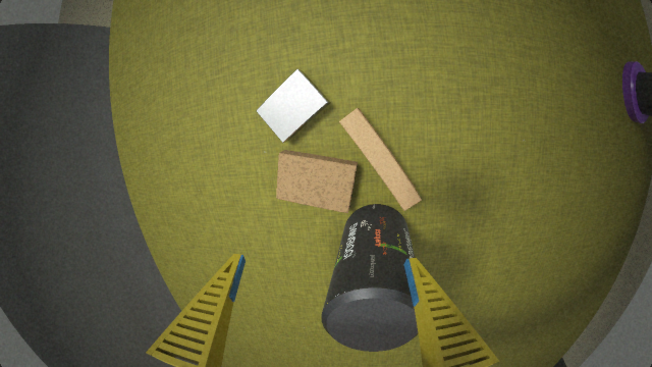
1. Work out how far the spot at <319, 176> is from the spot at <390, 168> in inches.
2.5
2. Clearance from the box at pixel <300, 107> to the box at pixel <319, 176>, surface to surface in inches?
0.4
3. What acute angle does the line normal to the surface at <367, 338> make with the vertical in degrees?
0
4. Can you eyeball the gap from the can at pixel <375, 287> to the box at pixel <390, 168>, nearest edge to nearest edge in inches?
0.4
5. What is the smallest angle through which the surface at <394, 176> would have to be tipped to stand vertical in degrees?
90
